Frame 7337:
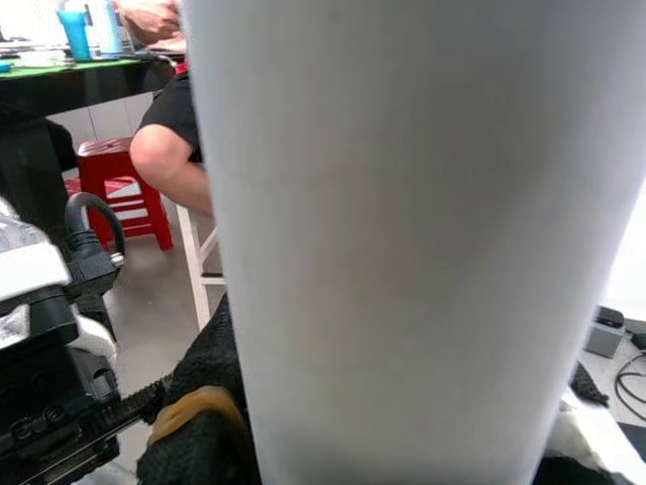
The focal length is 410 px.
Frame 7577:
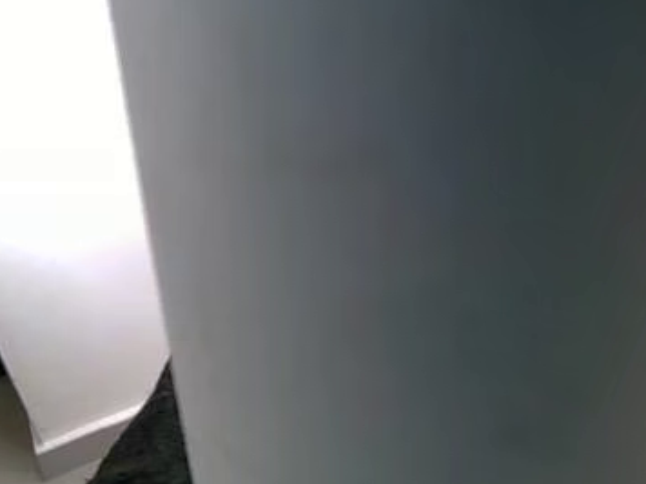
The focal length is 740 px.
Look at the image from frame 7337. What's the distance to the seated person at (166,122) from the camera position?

0.87 metres.

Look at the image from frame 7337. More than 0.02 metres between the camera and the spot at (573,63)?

Yes.

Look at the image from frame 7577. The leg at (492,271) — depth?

0.05 metres.

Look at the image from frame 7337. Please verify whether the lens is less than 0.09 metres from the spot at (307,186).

Yes.

